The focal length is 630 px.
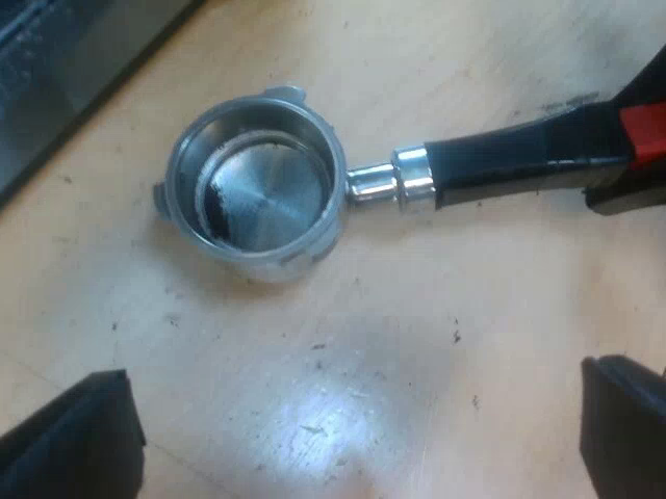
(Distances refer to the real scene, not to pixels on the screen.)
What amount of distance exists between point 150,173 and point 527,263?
0.526 ft

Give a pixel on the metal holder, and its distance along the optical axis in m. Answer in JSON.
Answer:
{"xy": [255, 187], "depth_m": 0.241}

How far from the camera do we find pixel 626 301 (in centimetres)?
27.0

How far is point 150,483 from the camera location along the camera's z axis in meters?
0.216

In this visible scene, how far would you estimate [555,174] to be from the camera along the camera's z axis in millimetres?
227

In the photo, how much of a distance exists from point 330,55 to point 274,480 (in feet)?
0.606

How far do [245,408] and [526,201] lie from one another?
0.492 ft

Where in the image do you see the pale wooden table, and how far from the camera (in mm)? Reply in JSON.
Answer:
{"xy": [416, 344], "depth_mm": 249}

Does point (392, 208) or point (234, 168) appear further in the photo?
point (392, 208)

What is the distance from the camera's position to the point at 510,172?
23.0cm

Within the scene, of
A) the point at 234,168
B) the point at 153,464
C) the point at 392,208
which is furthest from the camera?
the point at 392,208

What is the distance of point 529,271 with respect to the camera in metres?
0.268

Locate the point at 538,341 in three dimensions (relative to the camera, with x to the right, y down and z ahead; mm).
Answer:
(80, 31, 258)

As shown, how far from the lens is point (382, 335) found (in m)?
0.248

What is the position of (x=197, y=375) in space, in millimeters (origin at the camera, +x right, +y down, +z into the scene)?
(-53, 40, 231)

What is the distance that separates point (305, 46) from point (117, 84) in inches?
3.33

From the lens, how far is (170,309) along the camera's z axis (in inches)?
9.35

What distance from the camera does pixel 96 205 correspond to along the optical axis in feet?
0.809

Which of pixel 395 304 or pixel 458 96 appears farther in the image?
pixel 458 96
